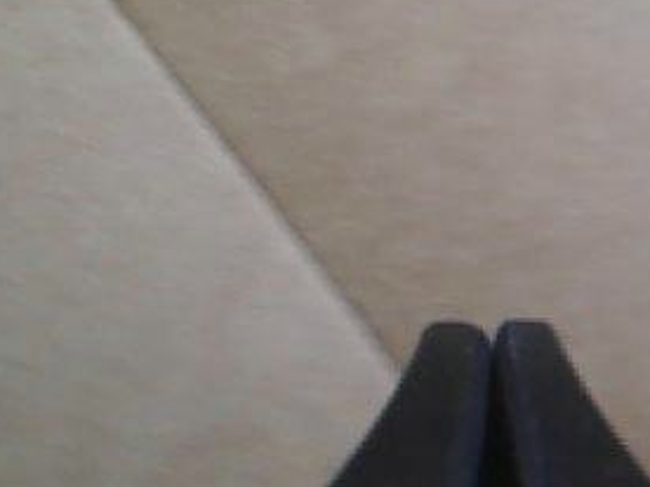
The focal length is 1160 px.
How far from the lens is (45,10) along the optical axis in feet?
0.80

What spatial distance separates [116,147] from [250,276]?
3.7 cm

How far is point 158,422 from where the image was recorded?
0.23m

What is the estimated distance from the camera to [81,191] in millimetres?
236

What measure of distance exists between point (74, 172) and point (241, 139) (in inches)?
1.29

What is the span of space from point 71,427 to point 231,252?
4.3cm

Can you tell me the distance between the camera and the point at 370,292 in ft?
0.75

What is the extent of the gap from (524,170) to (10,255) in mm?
101

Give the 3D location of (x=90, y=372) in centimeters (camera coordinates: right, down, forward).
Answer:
(-4.3, 2.4, 23.3)

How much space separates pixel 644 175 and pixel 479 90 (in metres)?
0.04

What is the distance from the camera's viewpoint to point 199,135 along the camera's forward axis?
235 millimetres

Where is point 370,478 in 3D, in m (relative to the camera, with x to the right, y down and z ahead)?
(0.004, 0.017, 0.090)

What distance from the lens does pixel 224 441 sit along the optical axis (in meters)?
0.23

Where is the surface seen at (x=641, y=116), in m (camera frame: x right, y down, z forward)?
(0.065, -0.026, 0.232)

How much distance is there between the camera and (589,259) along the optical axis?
22.9cm

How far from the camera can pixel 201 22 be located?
0.24 m

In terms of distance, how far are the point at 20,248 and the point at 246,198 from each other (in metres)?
0.04

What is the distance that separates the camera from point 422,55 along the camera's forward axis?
0.24 metres
